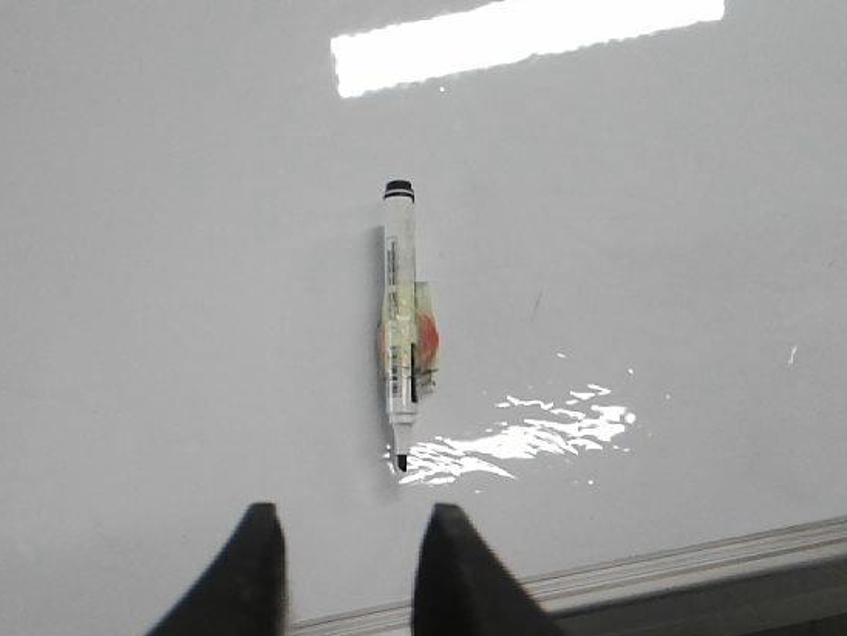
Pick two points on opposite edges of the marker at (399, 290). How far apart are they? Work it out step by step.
True size ≈ 13.8 cm
Edge pixels: (399, 180), (399, 469)
Size in pixels = 469 − 180 = 289 px
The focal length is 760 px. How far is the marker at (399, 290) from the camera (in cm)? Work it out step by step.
Distance = focal length × true size ÷ size in pixels = 760 × 13.8 ÷ 289 = 36.3 cm
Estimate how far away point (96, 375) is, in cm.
37.2
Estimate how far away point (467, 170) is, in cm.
39.7
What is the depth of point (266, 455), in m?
0.365
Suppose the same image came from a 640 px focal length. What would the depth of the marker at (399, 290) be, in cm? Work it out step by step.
Distance = focal length × true size ÷ size in pixels = 640 × 13.8 ÷ 289 = 30.6 cm
